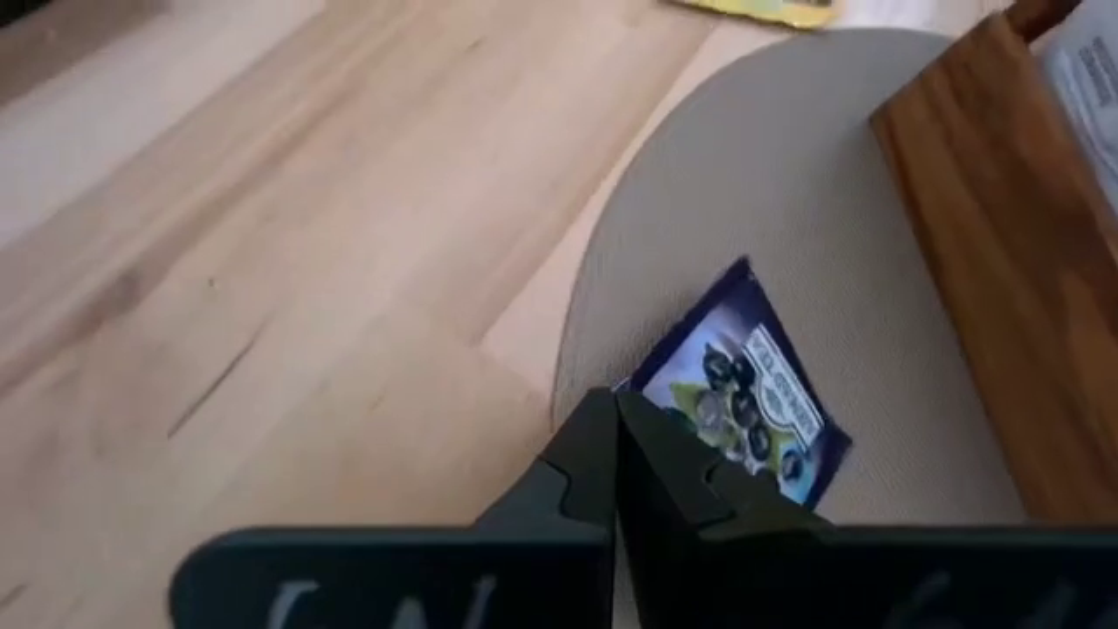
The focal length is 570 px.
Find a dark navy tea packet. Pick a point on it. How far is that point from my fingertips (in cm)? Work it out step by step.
Where the fingertips would meet: at (616, 418), depth ≈ 11.0 cm
Dark navy tea packet: at (720, 374), depth ≈ 14.7 cm
Forward = object depth - fingertip depth = 14.7 - 11.0 = 3.7 cm
Right of the fingertips ≈ 3.1 cm
Down from the fingertips ≈ -0.5 cm
Straight-line distance = √(forward² + right² + down²) = √(3.7² + 3.1² + (-0.5)²) = 4.9 cm
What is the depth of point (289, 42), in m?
0.148
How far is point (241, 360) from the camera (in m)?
0.121
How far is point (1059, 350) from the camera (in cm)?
15.8
